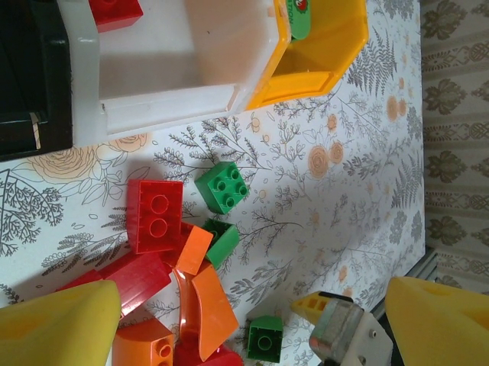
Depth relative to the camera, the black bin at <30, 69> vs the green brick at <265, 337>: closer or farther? Closer
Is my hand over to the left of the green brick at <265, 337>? Yes
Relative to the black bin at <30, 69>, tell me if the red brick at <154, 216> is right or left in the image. Right
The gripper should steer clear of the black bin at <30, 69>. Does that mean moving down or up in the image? Down
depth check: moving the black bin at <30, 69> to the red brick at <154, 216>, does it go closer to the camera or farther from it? Farther
